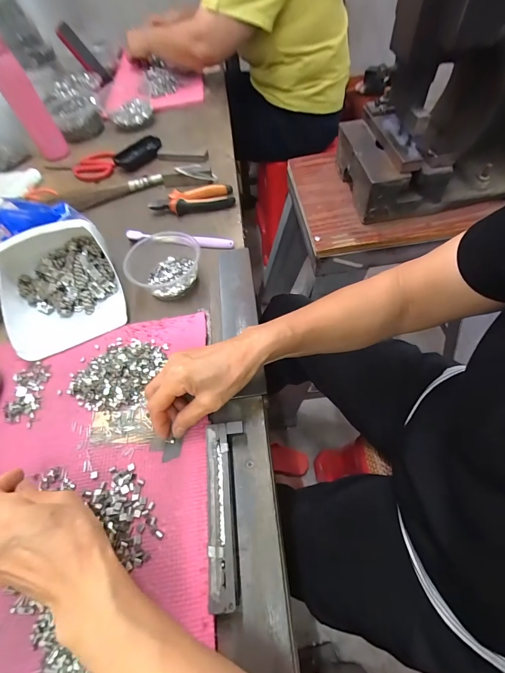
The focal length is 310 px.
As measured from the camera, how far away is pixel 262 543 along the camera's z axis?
0.287m

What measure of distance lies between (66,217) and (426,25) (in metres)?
0.572

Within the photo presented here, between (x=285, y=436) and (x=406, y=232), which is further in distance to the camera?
(x=285, y=436)

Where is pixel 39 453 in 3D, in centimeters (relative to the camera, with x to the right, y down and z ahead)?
(-23.8, 13.1, 34.6)

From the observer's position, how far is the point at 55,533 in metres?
0.229

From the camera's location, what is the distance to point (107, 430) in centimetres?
35.1

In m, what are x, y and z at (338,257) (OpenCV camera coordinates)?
(0.151, -0.140, 0.548)

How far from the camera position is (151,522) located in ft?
0.973

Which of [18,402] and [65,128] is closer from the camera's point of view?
[18,402]

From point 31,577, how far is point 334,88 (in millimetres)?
1265

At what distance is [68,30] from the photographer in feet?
2.700

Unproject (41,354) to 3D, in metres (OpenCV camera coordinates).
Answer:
(-0.282, 0.024, 0.414)

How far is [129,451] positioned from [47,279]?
0.945ft

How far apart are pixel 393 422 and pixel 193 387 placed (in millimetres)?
404

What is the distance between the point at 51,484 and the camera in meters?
0.324

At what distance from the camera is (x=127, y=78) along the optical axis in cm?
97.3

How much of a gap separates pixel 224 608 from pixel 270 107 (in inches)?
52.52

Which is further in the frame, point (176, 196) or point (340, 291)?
point (176, 196)

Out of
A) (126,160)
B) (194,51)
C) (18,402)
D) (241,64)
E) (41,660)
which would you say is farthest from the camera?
(241,64)

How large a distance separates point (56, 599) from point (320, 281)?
1.785 ft

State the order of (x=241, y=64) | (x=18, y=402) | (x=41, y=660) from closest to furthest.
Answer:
(x=41, y=660)
(x=18, y=402)
(x=241, y=64)

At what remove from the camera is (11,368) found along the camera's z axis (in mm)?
407

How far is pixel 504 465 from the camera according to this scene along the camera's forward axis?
0.226 meters
